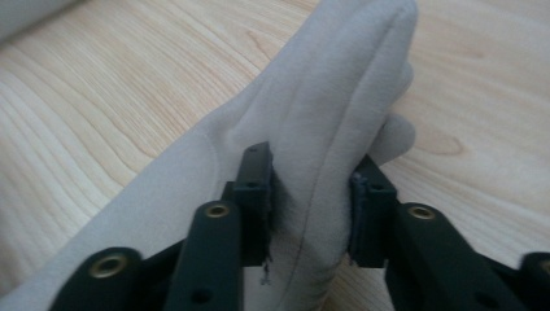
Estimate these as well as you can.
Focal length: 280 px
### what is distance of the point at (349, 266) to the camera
about 4.2 in

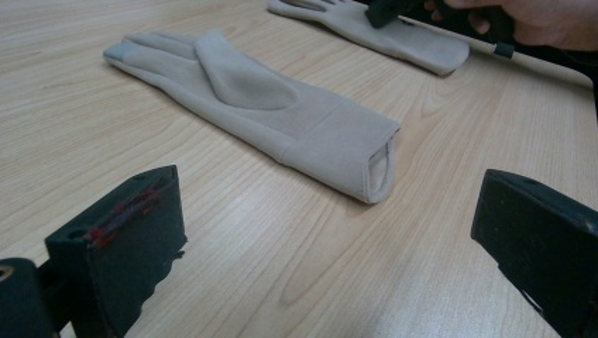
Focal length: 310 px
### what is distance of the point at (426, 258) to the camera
about 5.9 in

